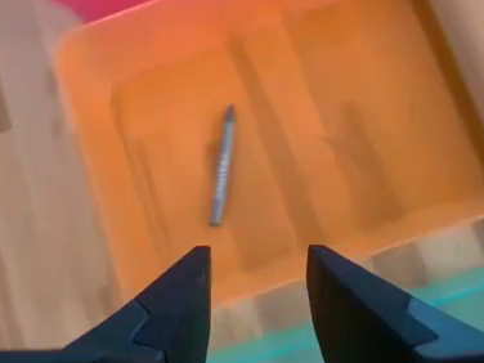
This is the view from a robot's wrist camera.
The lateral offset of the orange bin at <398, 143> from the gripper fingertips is 11 centimetres right.
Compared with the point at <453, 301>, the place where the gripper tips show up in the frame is higher.
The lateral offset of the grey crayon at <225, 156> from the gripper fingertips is 1 centimetre left.
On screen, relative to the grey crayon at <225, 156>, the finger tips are lower.
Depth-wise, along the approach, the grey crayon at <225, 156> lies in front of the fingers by 19 centimetres.
